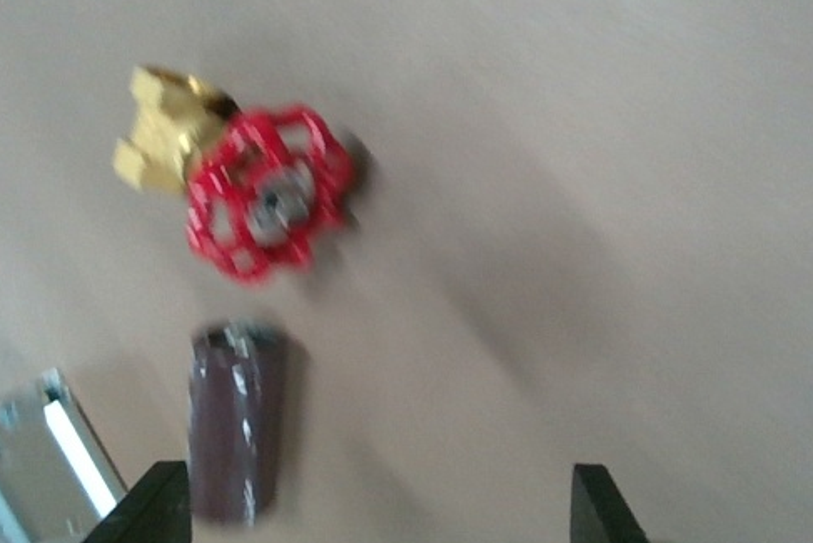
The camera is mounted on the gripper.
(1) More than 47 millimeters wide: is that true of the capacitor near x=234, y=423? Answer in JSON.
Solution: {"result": false}
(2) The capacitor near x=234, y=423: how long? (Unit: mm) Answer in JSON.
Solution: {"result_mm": 65}
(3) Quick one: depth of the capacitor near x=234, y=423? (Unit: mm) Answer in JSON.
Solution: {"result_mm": 203}
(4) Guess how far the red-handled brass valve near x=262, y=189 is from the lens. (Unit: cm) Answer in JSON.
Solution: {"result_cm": 16.6}
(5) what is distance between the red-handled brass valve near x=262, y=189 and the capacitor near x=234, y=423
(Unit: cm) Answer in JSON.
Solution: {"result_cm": 8.1}
